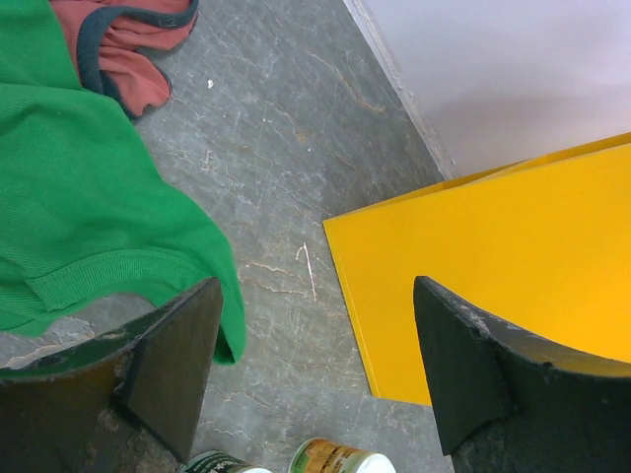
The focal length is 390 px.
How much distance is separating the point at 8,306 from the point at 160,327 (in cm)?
19.6

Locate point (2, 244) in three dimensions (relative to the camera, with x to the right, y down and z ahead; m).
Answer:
(-0.182, 0.005, 0.217)

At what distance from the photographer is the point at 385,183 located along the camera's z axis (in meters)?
0.61

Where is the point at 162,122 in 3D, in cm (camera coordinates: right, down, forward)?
(-14.8, -10.5, 35.4)

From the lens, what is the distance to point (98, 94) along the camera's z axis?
0.29 meters

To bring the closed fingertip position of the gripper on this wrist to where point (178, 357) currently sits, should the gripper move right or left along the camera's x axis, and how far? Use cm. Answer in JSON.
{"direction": "left", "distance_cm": 3.6}

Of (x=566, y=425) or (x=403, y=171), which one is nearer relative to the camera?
(x=566, y=425)

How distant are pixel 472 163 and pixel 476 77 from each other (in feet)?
0.52

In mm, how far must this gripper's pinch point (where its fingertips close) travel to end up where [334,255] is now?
337

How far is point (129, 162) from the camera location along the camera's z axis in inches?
11.54

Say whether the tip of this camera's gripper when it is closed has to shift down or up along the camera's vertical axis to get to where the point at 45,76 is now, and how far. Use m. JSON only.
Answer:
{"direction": "up", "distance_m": 0.127}

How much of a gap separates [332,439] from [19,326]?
0.34 meters

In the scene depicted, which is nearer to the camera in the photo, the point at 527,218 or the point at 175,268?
the point at 175,268

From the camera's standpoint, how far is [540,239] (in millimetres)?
325

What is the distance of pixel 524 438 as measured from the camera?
7.0cm

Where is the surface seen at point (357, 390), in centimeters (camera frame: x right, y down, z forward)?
(4.5, 19.6, 48.4)

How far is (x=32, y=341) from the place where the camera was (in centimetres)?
26.1

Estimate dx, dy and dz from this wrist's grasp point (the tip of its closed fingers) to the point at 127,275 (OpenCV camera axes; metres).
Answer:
(-0.133, 0.008, 0.118)

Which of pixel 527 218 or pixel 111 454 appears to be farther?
pixel 527 218

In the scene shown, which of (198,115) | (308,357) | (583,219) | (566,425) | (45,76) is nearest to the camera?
(566,425)

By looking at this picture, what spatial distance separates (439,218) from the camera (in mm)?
381

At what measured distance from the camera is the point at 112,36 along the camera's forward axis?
0.973ft

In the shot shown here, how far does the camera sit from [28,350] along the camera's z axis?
25.9 centimetres

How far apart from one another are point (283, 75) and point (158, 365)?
1.482ft

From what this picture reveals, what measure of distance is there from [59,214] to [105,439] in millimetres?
225

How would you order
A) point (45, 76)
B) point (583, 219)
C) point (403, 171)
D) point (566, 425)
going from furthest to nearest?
point (403, 171) > point (583, 219) > point (45, 76) > point (566, 425)

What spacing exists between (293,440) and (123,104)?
1.181 ft
